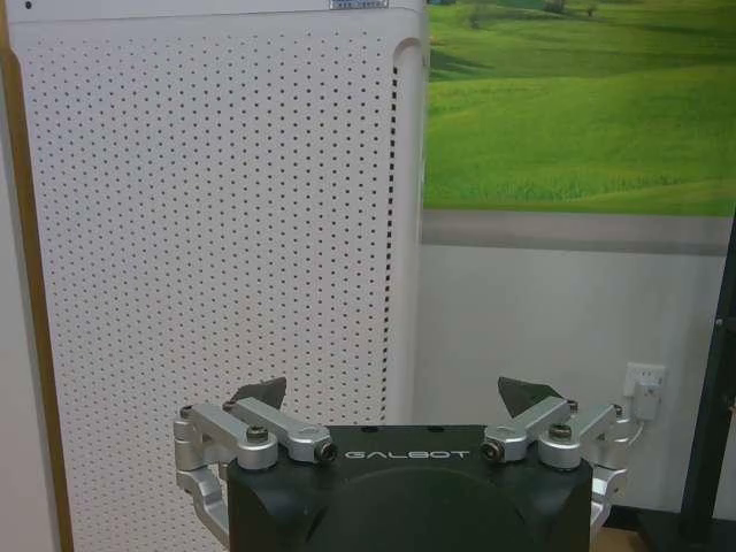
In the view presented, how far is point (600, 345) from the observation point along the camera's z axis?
41.12 inches

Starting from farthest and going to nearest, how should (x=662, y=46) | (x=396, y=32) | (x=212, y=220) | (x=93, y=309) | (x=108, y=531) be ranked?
(x=662, y=46) → (x=108, y=531) → (x=93, y=309) → (x=212, y=220) → (x=396, y=32)

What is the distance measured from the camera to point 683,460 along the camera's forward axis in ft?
3.469

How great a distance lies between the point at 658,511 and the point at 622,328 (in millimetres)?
446

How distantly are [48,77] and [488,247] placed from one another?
33.65 inches

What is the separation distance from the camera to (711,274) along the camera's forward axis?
974 mm

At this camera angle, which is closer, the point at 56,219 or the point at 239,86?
the point at 239,86

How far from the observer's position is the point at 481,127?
1001 mm

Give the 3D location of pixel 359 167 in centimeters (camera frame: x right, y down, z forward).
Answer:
(-1.4, -14.0, 55.0)

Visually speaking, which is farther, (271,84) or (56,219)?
(56,219)

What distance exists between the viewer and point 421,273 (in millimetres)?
1082

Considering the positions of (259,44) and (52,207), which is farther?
(52,207)

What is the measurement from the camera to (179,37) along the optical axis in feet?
1.829

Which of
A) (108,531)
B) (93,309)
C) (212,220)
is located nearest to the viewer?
(212,220)

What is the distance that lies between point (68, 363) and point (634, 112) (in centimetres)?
114.9

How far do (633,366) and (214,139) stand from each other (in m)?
0.997

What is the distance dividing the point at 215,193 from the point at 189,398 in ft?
0.973

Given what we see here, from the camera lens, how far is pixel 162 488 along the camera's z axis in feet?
2.282

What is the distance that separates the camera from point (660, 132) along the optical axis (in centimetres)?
94.0

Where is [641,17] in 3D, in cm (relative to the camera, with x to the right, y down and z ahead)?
(54.6, -53.5, 90.8)

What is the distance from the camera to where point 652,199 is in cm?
96.7

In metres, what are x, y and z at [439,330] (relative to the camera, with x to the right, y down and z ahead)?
(0.169, 0.117, 1.109)

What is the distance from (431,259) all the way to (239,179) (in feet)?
1.947
